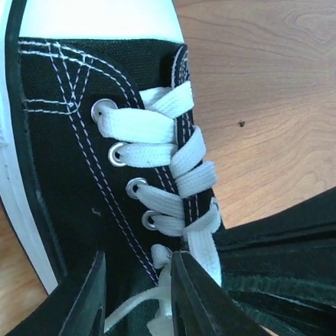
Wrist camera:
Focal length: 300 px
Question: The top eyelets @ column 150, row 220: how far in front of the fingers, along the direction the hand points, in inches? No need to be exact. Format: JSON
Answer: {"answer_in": 1}

